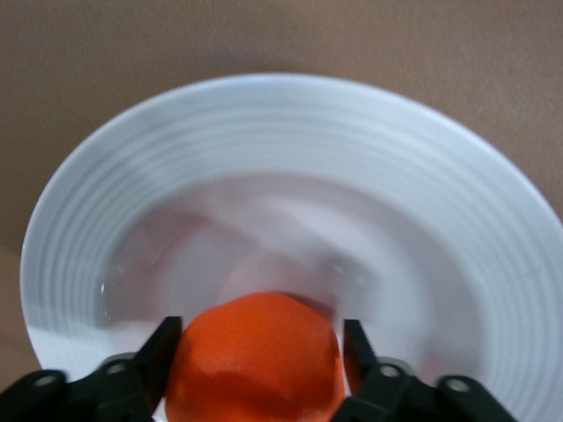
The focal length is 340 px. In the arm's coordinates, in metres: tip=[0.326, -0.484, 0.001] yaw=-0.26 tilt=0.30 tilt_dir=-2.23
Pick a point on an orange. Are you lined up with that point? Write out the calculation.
Orange: at (254, 360)
Going straight down, the gripper lands at: (262, 343)
Error right in the image ≈ 0.006 m, ignoring height (the point only appears left of the landing spot because of the viewpoint)
Error up in the image ≈ 0.028 m, ignoring height (the point only appears below the landing spot because of the viewpoint)
Image right, in the arm's axes = (cos(yaw), sin(yaw)) = (cos(-0.26), sin(-0.26)) = (0.966, -0.257)
Image up, in the arm's axes = (-sin(yaw), cos(yaw)) = (0.257, 0.966)
Move = error right × image right + error up × image up = 0.006 × (0.966, -0.257) + 0.028 × (0.257, 0.966) = (0.013, 0.026) m
Goal = tip + move = (0.326, -0.484) + (0.013, 0.026) = (0.339, -0.458) m
Distance to move = √(0.013² + 0.026²) = 0.029 m
Lined up (within 0.02 m)? 0.029 ≥ 0.02, so no
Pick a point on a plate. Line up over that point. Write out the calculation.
Plate: at (289, 132)
Going straight down, the gripper lands at: (262, 343)
Error right in the image ≈ 0.015 m
Error up in the image ≈ 0.101 m
Image right, in the arm's axes = (cos(yaw), sin(yaw)) = (cos(-0.26), sin(-0.26)) = (0.966, -0.257)
Image up, in the arm's axes = (-sin(yaw), cos(yaw)) = (0.257, 0.966)
Move = error right × image right + error up × image up = 0.015 × (0.966, -0.257) + 0.101 × (0.257, 0.966) = (0.040, 0.094) m
Goal = tip + move = (0.326, -0.484) + (0.040, 0.094) = (0.366, -0.390) m
Distance to move = √(0.040² + 0.094²) = 0.102 m
Lined up to begin with (within 0.02 m)? 0.102 ≥ 0.02, so no
